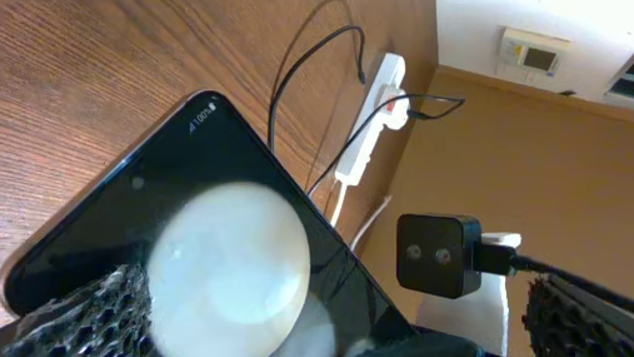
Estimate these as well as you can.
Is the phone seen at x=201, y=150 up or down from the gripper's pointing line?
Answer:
Move the gripper up.
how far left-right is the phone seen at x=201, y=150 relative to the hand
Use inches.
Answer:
I'd say 1.5 in to the left.
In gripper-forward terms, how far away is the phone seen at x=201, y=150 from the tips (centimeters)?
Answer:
Still 2.9 cm.
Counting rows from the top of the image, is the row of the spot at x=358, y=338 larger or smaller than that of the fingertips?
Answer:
The row number is larger for the spot at x=358, y=338.
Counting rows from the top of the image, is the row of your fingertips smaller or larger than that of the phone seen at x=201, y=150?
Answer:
The row number is larger for the fingertips.
